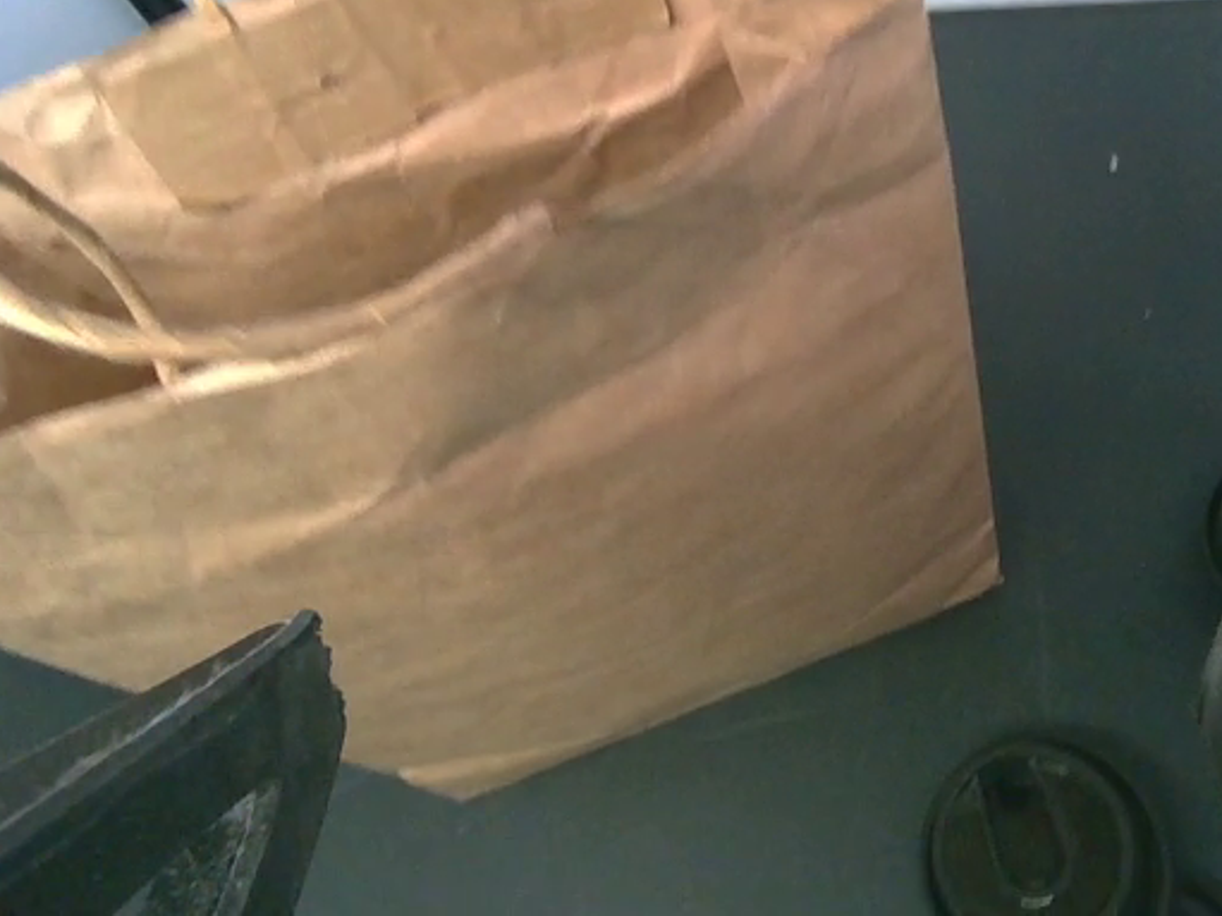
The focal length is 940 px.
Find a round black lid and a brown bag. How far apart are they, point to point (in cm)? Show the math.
Round black lid: at (1043, 831), depth ≈ 32.8 cm
Brown bag: at (565, 364), depth ≈ 19.3 cm
Offset across the image ≈ 22.0 cm
Depth offset = 32.8 - 19.3 = 13.5 cm
Total distance = sqrt(offset across the image^2 + depth offset^2) = sqrt(22.0^2 + 13.5^2) = 25.8 cm
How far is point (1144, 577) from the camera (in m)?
0.40
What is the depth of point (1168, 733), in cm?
36.3
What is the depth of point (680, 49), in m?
0.27
